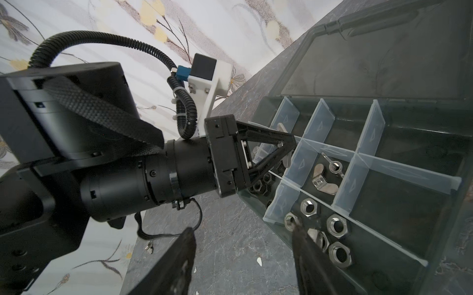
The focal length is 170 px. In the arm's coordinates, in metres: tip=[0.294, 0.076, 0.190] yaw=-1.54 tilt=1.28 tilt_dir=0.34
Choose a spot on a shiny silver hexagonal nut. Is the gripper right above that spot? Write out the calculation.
Shiny silver hexagonal nut: at (339, 251)
Where the gripper would land: (348, 259)
Gap right in the image ~ -0.009 m
Gap up in the image ~ 0.008 m
Image right, in the arm's axes = (cos(yaw), sin(yaw)) = (cos(-1.54), sin(-1.54)) = (0.031, -1.000)
Image up, in the arm's axes = (-sin(yaw), cos(yaw)) = (1.000, 0.031)
Move = gap right * image right + gap up * image up = -0.009 * (0.031, -1.000) + 0.008 * (1.000, 0.031) = (0.008, 0.009) m
Target = tip + move = (0.294, 0.076) + (0.008, 0.009) = (0.302, 0.085) m
Distance to move = sqrt(0.008**2 + 0.009**2) = 0.012 m
Lined up (within 0.02 m)? 0.012 < 0.02, so yes
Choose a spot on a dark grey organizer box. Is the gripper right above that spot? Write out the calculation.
Dark grey organizer box: at (362, 105)
Where the gripper would land: (348, 259)
Gap right in the image ~ 0.086 m
Gap up in the image ~ 0.145 m
Image right, in the arm's axes = (cos(yaw), sin(yaw)) = (cos(-1.54), sin(-1.54)) = (0.031, -1.000)
Image up, in the arm's axes = (-sin(yaw), cos(yaw)) = (1.000, 0.031)
Move = gap right * image right + gap up * image up = 0.086 * (0.031, -1.000) + 0.145 * (1.000, 0.031) = (0.148, -0.082) m
Target = tip + move = (0.294, 0.076) + (0.148, -0.082) = (0.442, -0.006) m
Distance to move = sqrt(0.148**2 + (-0.082)**2) = 0.169 m
Lined up (within 0.02 m)? 0.169 >= 0.02, so no
